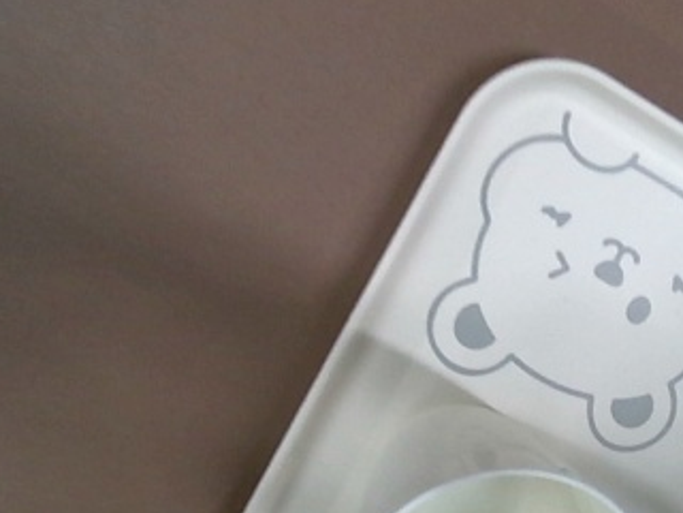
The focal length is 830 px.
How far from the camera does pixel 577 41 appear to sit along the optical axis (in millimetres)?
255

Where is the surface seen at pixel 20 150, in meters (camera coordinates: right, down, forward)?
(-0.092, -0.031, 0.259)

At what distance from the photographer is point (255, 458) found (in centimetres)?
27.1

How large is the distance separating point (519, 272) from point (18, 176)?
15.2 centimetres

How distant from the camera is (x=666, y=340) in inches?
10.41

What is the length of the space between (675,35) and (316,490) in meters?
0.186

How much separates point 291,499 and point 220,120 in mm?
119

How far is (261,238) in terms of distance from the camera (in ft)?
0.860

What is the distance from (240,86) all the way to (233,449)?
0.113 m

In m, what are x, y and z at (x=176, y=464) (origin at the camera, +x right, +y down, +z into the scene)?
(-0.051, 0.065, 0.271)

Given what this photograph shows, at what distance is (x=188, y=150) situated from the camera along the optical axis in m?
0.259

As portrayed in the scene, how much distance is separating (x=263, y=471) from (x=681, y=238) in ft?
0.511

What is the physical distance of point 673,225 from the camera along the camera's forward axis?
25.9cm

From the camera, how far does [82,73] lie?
0.841 ft

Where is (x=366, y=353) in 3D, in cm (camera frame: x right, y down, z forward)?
(0.8, 3.1, 26.2)

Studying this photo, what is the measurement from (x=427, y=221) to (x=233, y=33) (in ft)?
0.263

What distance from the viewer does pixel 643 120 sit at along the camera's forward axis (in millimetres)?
252

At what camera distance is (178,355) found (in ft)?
0.874
